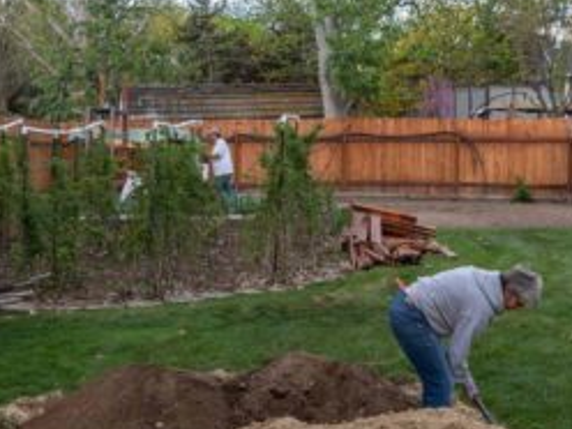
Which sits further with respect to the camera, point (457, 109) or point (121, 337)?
point (457, 109)

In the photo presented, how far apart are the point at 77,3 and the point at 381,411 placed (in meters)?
29.9

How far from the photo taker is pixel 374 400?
9296 mm

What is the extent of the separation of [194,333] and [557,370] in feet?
11.5

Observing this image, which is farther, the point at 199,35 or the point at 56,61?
the point at 199,35

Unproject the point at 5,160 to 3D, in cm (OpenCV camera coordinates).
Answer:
(-297, -57, 1536)

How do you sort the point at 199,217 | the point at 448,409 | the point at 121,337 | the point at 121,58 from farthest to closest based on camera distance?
the point at 121,58, the point at 199,217, the point at 121,337, the point at 448,409

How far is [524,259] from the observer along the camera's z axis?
1846 centimetres

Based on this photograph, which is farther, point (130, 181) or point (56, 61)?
point (56, 61)

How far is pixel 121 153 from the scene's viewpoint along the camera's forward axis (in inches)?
758

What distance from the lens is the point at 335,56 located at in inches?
1464

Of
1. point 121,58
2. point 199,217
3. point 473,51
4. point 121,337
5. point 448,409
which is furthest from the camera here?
point 473,51

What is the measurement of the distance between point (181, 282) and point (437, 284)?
304 inches

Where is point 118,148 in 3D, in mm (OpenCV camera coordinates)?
(-2214, -867, 19187)

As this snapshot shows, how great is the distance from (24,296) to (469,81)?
3980cm

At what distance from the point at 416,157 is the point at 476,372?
22218mm

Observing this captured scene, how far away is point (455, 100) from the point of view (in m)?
52.3

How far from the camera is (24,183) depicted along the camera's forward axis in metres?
15.2

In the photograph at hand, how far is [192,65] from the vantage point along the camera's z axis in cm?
4787

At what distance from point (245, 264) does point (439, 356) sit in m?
8.08

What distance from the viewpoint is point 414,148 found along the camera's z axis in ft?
108

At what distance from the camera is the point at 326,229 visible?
17.6 metres

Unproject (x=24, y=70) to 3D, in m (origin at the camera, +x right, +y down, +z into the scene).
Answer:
(-8.78, -4.82, 48.72)
